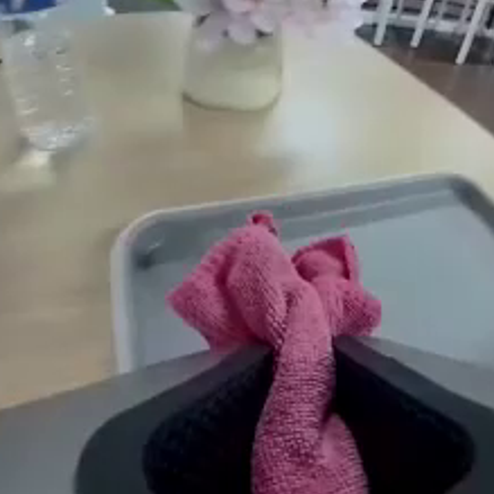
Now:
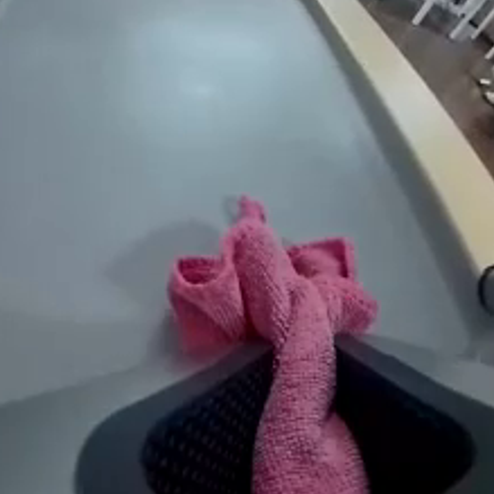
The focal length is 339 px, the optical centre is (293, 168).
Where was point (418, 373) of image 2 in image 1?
on the gripper
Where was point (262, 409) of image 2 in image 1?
on the gripper
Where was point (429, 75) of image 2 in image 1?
[484, 112]
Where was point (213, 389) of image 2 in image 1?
on the gripper
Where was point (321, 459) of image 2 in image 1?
on the gripper
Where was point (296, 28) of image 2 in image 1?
out of view
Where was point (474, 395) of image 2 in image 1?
on the gripper
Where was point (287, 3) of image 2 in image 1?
[479, 227]
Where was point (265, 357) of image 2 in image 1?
on the gripper
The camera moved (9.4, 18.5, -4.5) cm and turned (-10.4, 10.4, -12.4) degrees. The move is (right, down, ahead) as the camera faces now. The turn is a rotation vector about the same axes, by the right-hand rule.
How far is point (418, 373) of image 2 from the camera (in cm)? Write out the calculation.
In image 1: it moves with the camera, so can't triangulate
Depth: about 7.4 cm
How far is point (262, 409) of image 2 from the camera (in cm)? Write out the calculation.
In image 1: it moves with the camera, so can't triangulate
Depth: about 9.1 cm
